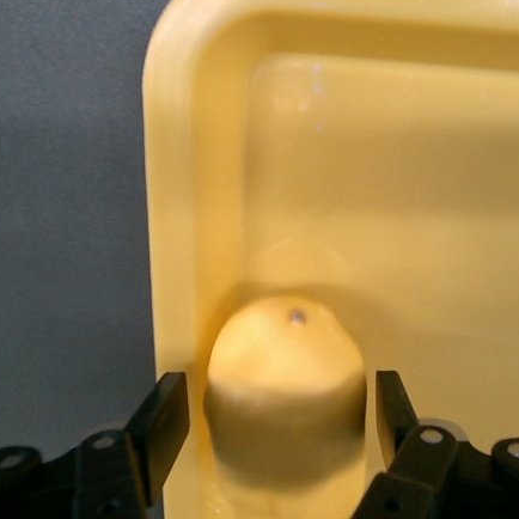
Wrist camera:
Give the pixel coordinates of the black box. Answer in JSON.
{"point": null}
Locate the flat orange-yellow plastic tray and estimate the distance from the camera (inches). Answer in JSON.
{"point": [427, 124], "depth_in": 6}
